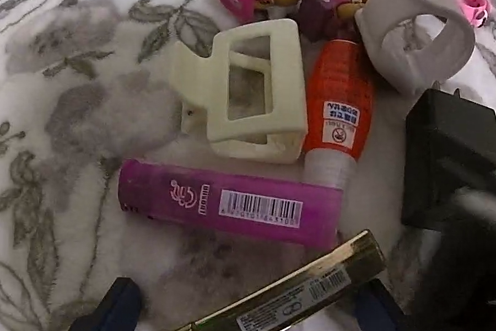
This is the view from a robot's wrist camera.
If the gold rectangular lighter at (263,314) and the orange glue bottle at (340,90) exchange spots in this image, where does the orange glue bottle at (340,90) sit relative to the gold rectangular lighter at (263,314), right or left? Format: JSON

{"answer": "left"}

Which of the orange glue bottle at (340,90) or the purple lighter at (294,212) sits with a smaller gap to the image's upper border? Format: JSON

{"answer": "the orange glue bottle"}

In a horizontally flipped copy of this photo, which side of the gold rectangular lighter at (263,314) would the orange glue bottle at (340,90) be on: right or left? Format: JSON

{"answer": "left"}

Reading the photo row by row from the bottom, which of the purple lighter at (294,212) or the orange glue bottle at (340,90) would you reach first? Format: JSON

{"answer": "the purple lighter"}

